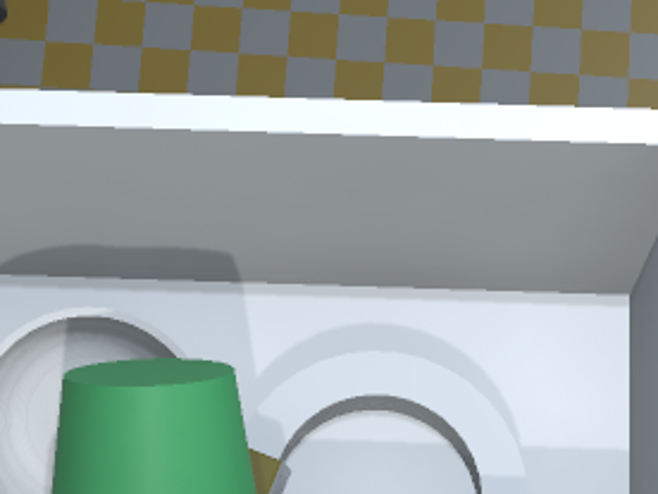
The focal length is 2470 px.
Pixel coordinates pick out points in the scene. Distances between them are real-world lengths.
Question: need distance the spot at pixel x=399, y=89 to the spot at pixel x=315, y=15
Use a full sentence.
Answer: The vector from the spot at pixel x=399, y=89 to the spot at pixel x=315, y=15 has a length of 45 millimetres.

Question: What's the camera depth reading for the spot at pixel x=315, y=15? Use a full sentence.
Answer: The spot at pixel x=315, y=15 sits 974 millimetres from the camera.

Question: So is the spot at pixel x=308, y=273 further from the camera than 520 millimetres, would you say? Write 1 for yes and 0 for no.
Answer: 1

Question: What's the depth of the spot at pixel x=551, y=380 in this frame? Use a full sentence.
Answer: The estimated depth of the spot at pixel x=551, y=380 from the camera is 928 millimetres.

Question: Estimate how far from the lens the spot at pixel x=470, y=301 is. Use a full sentence.
Answer: Relative to the camera, the spot at pixel x=470, y=301 sits at a depth of 937 millimetres.

